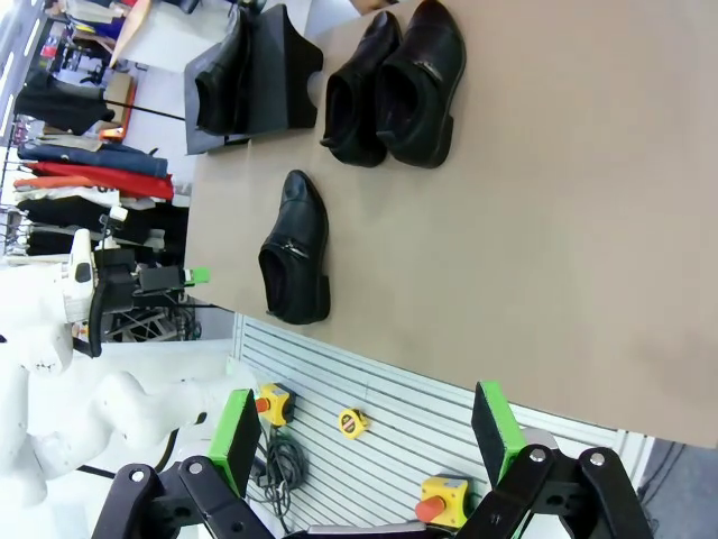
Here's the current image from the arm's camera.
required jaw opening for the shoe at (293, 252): 10.5 cm
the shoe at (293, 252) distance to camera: 63.4 cm
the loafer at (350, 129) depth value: 54.7 cm
